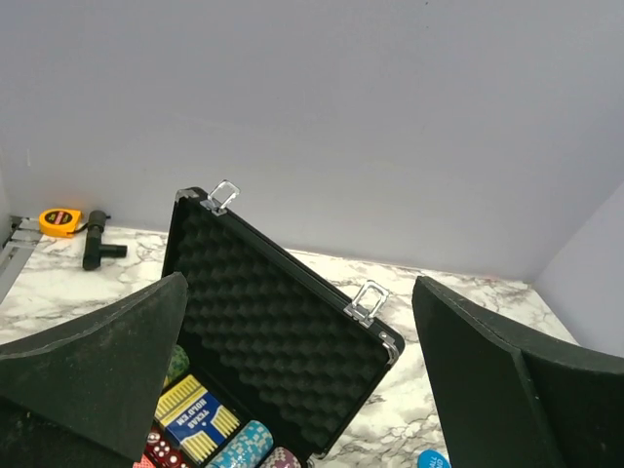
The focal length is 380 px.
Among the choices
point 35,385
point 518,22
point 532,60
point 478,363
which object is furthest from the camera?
point 532,60

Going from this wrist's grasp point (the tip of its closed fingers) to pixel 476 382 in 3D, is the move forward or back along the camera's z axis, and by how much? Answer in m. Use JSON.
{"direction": "back", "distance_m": 0.056}

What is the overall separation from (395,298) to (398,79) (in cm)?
42.2

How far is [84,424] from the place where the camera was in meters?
0.09

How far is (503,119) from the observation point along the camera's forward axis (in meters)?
0.69

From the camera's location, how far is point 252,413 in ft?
1.52

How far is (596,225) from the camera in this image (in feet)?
2.91

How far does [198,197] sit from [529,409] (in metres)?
0.41

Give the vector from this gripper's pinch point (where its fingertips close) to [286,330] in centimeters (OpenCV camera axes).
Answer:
(-2.5, 8.3, 27.5)

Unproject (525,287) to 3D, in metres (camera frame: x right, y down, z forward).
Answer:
(0.551, 0.127, 0.993)

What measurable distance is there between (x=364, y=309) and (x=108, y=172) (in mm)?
514

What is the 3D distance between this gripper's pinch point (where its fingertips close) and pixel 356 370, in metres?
0.27

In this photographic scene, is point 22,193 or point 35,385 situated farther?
point 22,193

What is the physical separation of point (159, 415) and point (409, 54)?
607 mm

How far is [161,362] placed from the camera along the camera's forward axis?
12.9cm

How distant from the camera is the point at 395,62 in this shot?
591 millimetres

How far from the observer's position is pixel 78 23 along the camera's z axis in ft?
1.63

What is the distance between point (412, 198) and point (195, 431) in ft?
1.85

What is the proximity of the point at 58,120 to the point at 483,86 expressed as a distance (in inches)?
26.72

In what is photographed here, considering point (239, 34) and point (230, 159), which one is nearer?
point (239, 34)

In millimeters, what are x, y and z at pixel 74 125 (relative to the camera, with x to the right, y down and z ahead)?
(-369, -174, 581)

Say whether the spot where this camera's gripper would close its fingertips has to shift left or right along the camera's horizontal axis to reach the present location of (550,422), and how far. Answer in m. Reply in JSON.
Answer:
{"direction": "right", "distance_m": 0.046}

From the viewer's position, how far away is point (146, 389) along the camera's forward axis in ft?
0.38

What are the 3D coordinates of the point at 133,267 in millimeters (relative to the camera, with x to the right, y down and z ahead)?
(-304, 48, 637)

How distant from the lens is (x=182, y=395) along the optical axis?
468 mm

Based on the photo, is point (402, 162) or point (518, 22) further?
point (402, 162)

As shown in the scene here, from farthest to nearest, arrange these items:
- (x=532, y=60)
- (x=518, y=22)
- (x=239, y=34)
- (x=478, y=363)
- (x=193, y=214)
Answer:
(x=532, y=60), (x=518, y=22), (x=239, y=34), (x=193, y=214), (x=478, y=363)
